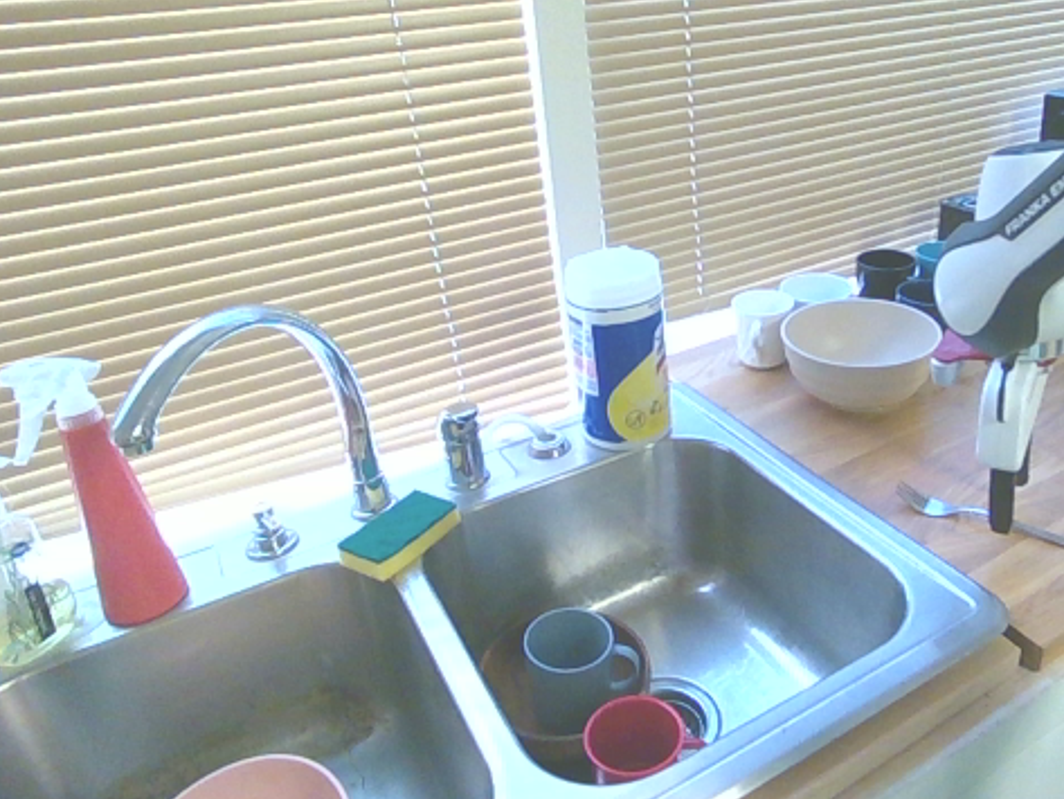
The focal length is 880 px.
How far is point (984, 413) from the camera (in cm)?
72.5
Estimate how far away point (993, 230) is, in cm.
60.2
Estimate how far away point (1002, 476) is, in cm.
77.9
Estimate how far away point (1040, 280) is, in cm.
57.4
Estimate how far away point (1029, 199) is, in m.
0.57
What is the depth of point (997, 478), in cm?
78.2
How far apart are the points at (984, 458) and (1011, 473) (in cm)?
5.6
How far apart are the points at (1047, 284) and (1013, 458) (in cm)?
20.2
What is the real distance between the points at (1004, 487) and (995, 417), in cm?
10.1
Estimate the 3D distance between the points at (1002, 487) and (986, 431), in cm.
8.9
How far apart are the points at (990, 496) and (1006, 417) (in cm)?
11.5
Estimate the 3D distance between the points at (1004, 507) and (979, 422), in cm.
11.8
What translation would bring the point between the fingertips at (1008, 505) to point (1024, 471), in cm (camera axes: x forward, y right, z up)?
2.2, 2.4, 2.9
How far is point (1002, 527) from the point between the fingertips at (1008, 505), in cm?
4.9
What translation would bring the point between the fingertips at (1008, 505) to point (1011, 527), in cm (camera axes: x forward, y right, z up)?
-4.6, -1.6, -1.0
